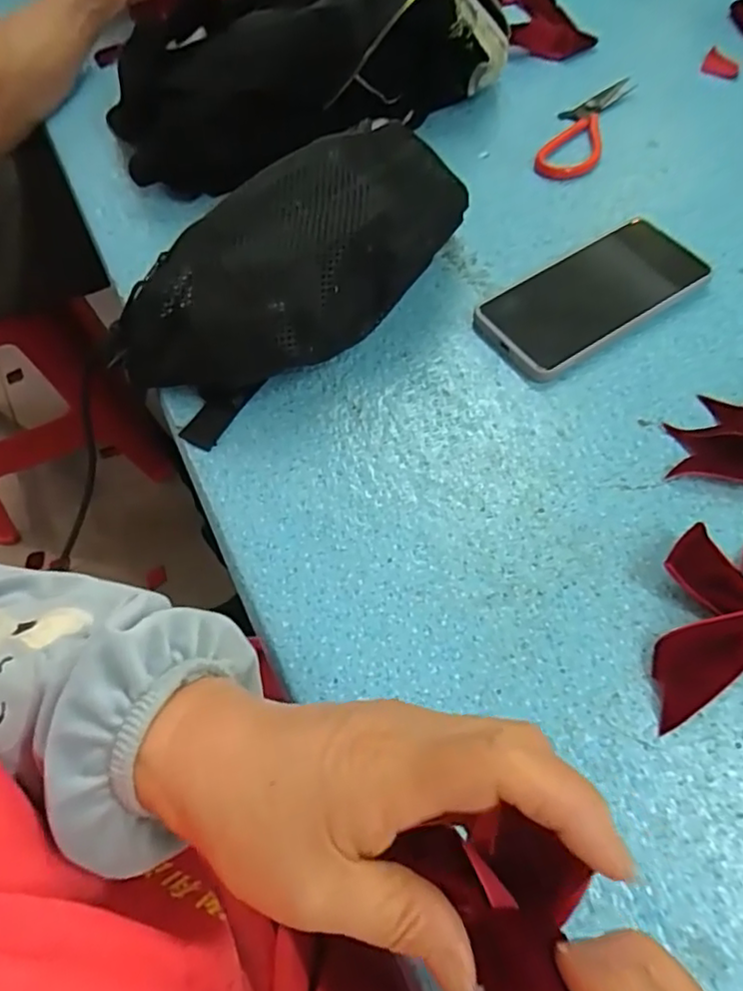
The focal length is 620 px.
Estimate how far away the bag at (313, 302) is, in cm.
41.2
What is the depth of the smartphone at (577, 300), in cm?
43.7
